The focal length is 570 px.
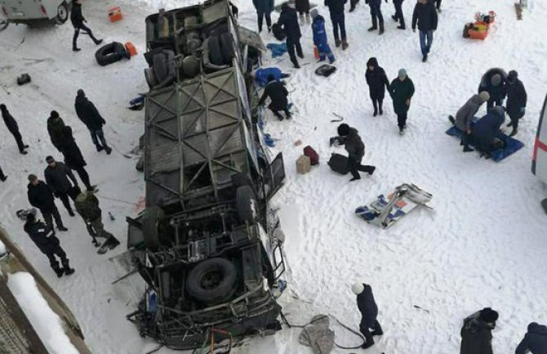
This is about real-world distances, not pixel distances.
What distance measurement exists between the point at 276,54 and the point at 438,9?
14.8ft

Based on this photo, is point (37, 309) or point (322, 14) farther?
point (322, 14)

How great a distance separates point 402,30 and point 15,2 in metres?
11.1

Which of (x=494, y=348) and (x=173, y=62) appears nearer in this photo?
(x=494, y=348)

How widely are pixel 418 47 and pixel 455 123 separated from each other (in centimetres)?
345

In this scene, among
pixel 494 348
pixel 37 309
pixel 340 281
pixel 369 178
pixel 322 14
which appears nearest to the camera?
pixel 37 309

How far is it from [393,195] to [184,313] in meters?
4.58

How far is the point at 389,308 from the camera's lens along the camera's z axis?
29.4 ft

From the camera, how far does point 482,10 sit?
1491 cm

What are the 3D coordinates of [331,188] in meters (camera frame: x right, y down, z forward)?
(1.16, 0.23, 11.39)

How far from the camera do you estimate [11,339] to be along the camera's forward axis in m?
4.09

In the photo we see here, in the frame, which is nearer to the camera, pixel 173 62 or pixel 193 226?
pixel 193 226

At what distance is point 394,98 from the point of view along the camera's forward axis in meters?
11.8

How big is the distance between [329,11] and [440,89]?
14.3 ft

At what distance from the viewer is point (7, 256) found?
4824mm

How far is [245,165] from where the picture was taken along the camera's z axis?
9734mm

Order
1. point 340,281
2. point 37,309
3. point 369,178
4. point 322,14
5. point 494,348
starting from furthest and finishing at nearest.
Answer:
point 322,14
point 369,178
point 340,281
point 494,348
point 37,309

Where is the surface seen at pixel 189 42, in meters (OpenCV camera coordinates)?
(-1.88, -2.98, 12.75)

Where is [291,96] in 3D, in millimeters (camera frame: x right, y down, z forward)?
(432, -1990, 14102)

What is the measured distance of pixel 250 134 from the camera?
34.8ft

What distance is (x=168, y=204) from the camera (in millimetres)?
9547

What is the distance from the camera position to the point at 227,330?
8375 millimetres

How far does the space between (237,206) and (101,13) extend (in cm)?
1165
